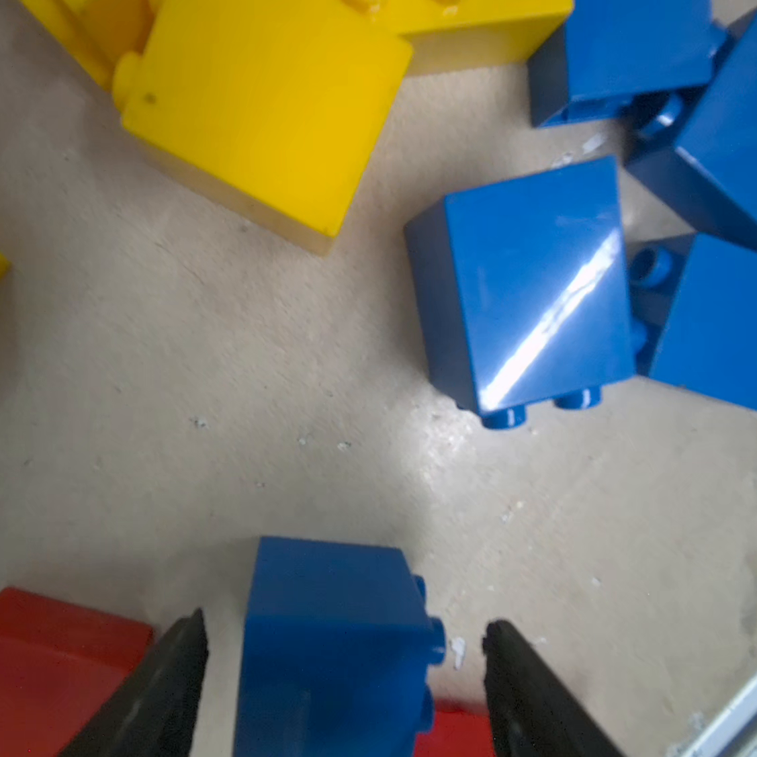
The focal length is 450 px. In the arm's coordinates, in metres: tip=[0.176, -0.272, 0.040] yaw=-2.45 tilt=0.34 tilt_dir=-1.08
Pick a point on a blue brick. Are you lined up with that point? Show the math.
Blue brick: at (330, 649)
Spot straight below the gripper: (352, 648)
Gap right in the image ≈ -0.005 m
Gap up in the image ≈ 0.004 m
Image right, in the arm's axes = (cos(yaw), sin(yaw)) = (cos(-2.45), sin(-2.45)) = (-0.770, -0.638)
Image up, in the arm's axes = (-sin(yaw), cos(yaw)) = (0.638, -0.770)
Move = gap right × image right + gap up × image up = -0.005 × (-0.770, -0.638) + 0.004 × (0.638, -0.770) = (0.006, 0.000) m
New position = tip + move = (0.176, -0.272) + (0.006, 0.000) = (0.182, -0.272) m
Distance to move = √(0.006² + 0.000²) = 0.006 m
Lined up (within 0.02 m)? 0.006 < 0.02, so yes
